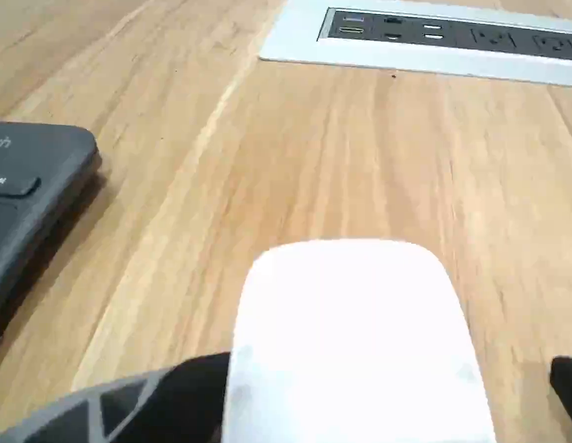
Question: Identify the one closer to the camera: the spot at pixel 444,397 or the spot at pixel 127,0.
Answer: The spot at pixel 444,397.

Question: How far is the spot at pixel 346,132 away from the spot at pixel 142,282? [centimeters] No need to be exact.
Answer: Estimated: 11 cm.

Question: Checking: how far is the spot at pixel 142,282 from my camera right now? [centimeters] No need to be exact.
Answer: Maybe 16 cm.

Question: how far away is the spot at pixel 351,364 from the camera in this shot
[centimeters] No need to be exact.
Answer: I'd say 10 cm.

